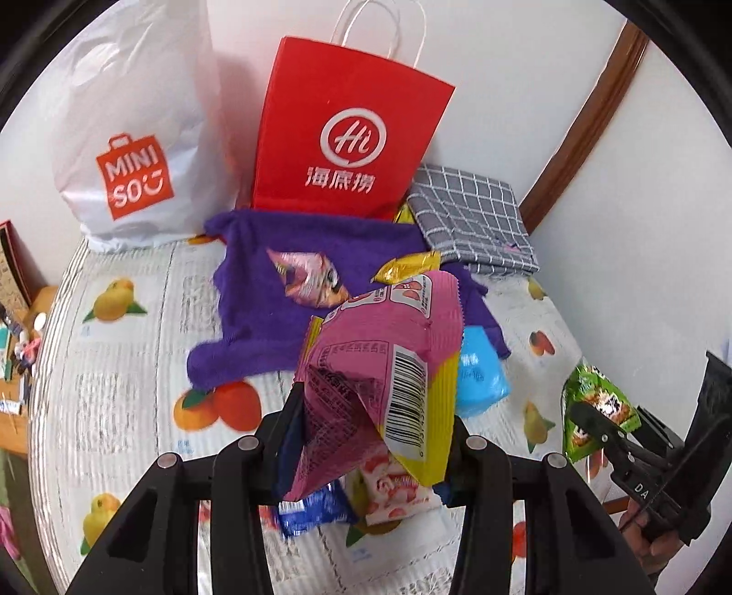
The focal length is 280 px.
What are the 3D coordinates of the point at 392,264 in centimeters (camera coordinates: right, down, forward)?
(4.2, -7.1, 37.0)

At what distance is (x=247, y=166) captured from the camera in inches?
14.83

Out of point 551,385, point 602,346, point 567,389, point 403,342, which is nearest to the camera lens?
point 403,342

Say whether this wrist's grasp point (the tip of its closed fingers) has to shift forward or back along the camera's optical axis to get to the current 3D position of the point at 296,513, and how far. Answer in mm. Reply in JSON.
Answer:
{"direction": "forward", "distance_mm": 41}

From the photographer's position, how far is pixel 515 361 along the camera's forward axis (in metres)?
0.374

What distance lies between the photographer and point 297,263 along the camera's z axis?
265mm

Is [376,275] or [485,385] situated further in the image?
[376,275]

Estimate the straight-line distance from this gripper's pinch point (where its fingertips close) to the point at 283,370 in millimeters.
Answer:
151

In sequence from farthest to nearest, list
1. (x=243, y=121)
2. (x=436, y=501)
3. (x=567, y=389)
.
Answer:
(x=243, y=121) > (x=436, y=501) > (x=567, y=389)

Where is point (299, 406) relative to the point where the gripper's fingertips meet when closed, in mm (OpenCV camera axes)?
(-22, -2, -32)

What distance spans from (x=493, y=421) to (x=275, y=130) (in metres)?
0.434

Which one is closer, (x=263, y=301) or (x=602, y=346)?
(x=263, y=301)

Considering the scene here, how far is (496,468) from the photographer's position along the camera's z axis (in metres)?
0.063

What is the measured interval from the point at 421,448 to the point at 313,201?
36.9 centimetres

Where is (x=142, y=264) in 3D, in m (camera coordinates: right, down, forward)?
(-0.275, -0.067, 0.272)

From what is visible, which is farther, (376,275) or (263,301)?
(376,275)

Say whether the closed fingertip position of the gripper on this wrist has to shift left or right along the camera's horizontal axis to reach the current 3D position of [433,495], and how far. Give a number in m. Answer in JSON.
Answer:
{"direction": "right", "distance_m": 0.066}

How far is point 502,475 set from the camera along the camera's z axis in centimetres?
6.1

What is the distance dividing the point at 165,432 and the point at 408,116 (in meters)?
0.439

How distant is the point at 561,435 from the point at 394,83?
525mm

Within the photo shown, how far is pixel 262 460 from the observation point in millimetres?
71

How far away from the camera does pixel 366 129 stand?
0.965 ft

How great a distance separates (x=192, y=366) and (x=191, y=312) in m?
0.077

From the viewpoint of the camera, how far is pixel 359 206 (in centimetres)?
39.7

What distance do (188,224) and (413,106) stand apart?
0.325 m

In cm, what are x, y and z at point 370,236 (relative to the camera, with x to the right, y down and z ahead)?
(1.5, -12.4, 41.8)

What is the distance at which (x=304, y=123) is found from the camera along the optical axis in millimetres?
268
